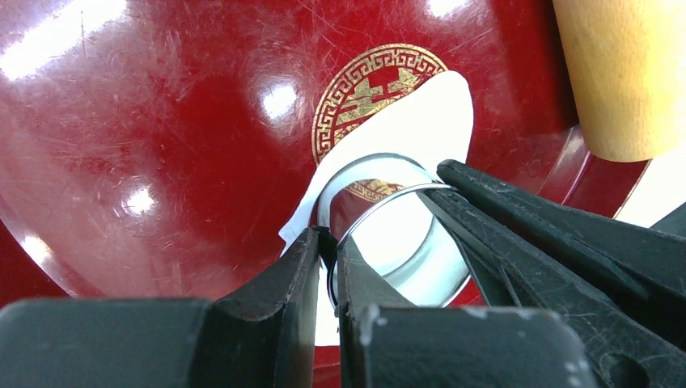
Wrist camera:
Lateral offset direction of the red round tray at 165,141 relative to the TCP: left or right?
left
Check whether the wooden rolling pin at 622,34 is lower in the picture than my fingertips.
no
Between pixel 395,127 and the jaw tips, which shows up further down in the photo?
the jaw tips
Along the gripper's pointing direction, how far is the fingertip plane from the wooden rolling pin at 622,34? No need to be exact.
5 centimetres
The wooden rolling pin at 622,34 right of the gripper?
yes
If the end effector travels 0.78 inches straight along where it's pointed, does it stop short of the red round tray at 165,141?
no
